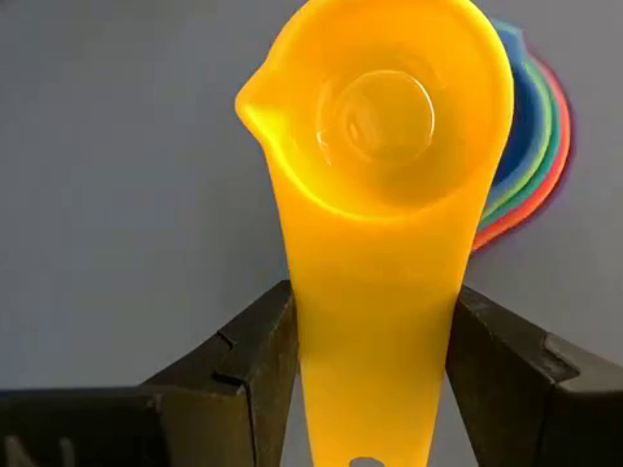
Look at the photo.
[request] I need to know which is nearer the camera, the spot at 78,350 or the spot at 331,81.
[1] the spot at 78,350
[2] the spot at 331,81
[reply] [2]
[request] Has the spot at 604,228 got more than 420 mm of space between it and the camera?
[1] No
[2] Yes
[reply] [1]
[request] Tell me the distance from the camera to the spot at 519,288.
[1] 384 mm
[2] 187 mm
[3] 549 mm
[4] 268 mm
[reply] [2]
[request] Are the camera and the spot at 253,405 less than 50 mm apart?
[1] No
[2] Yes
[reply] [1]
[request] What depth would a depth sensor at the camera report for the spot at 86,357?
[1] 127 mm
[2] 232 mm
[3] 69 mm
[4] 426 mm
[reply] [2]
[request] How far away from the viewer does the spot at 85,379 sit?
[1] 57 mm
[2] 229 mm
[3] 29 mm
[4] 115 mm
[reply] [2]
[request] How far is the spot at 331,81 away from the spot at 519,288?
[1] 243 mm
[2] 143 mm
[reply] [2]
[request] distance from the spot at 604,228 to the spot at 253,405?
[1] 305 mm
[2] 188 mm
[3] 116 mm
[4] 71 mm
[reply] [2]
